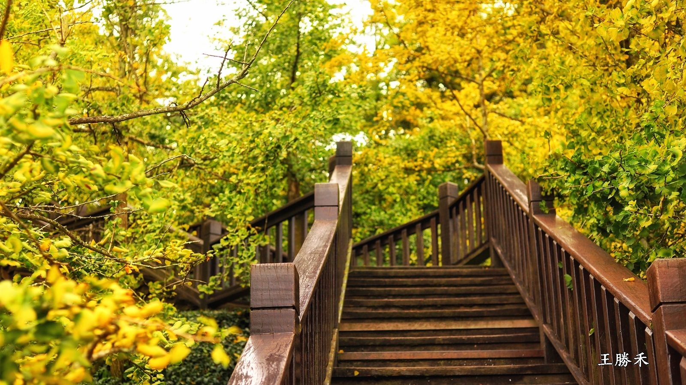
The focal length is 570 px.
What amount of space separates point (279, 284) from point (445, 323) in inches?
104

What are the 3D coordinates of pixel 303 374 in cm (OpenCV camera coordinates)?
(-17, 80, 251)

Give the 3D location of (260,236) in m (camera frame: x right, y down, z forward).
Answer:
(-0.76, 0.41, 5.23)

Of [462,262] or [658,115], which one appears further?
[462,262]

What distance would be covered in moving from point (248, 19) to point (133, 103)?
2411 millimetres

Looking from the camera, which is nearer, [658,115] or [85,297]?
[85,297]

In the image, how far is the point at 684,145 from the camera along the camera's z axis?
241 centimetres

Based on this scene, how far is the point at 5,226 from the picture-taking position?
1.82m

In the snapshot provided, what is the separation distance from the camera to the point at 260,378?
1.91 metres

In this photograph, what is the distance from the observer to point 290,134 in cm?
504

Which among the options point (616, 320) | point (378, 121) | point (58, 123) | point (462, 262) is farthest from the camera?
point (378, 121)

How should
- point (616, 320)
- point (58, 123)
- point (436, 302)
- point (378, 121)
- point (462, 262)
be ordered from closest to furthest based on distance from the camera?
point (58, 123)
point (616, 320)
point (436, 302)
point (462, 262)
point (378, 121)

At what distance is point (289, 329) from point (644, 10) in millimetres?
2188

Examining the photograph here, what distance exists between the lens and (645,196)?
9.02 ft

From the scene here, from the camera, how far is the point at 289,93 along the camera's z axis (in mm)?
6434

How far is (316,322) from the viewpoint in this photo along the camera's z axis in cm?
292

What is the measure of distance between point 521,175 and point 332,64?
497 centimetres

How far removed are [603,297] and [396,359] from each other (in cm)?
160

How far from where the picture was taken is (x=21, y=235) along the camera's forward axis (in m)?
2.40

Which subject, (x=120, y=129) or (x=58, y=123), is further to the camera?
(x=120, y=129)

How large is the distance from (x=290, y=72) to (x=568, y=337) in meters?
5.76

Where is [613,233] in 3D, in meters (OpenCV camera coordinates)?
(1.49, 0.23, 3.13)

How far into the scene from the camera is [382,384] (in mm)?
3703
